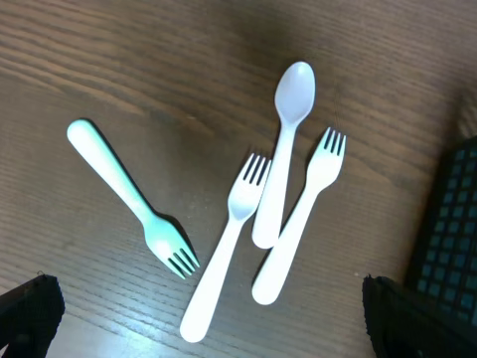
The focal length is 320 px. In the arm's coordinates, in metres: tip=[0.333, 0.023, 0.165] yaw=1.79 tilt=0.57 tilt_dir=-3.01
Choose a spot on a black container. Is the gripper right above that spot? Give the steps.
Black container: at (466, 271)
Going straight down, the gripper lands at: (195, 243)
Offset right in the image ≈ 0.179 m
Offset up in the image ≈ -0.011 m
Image right, in the arm's axes = (cos(yaw), sin(yaw)) = (cos(1.79), sin(1.79)) = (-0.217, 0.976)
Image up, in the arm's axes = (-sin(yaw), cos(yaw)) = (-0.976, -0.217)
Move = offset right × image right + offset up × image up = 0.179 × (-0.217, 0.976) + (-0.011) × (-0.976, -0.217) = (-0.028, 0.177) m
Goal = tip + move = (0.333, 0.023) + (-0.028, 0.177) = (0.305, 0.200) m
Distance to move = √((-0.028)² + 0.177²) = 0.179 m
Lined up (within 0.02 m)? 0.179 ≥ 0.02, so no
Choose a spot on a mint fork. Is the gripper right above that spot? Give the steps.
Mint fork: at (165, 242)
Going straight down, the gripper lands at: (195, 243)
Offset right in the image ≈ -0.024 m
Offset up in the image ≈ 0.002 m
Image right, in the arm's axes = (cos(yaw), sin(yaw)) = (cos(1.79), sin(1.79)) = (-0.217, 0.976)
Image up, in the arm's axes = (-sin(yaw), cos(yaw)) = (-0.976, -0.217)
Move = offset right × image right + offset up × image up = -0.024 × (-0.217, 0.976) + 0.002 × (-0.976, -0.217) = (0.003, -0.024) m
Goal = tip + move = (0.333, 0.023) + (0.003, -0.024) = (0.336, -0.001) m
Distance to move = √(0.003² + (-0.024)²) = 0.024 m
Lined up (within 0.02 m)? 0.024 ≥ 0.02, so no
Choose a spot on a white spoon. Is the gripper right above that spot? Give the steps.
White spoon: at (296, 86)
Going straight down, the gripper lands at: (195, 243)
Offset right in the image ≈ 0.082 m
Offset up in the image ≈ 0.133 m
Image right, in the arm's axes = (cos(yaw), sin(yaw)) = (cos(1.79), sin(1.79)) = (-0.217, 0.976)
Image up, in the arm's axes = (-sin(yaw), cos(yaw)) = (-0.976, -0.217)
Move = offset right × image right + offset up × image up = 0.082 × (-0.217, 0.976) + 0.133 × (-0.976, -0.217) = (-0.148, 0.051) m
Goal = tip + move = (0.333, 0.023) + (-0.148, 0.051) = (0.185, 0.074) m
Distance to move = √((-0.148)² + 0.051²) = 0.157 m
Lined up (within 0.02 m)? 0.157 ≥ 0.02, so no
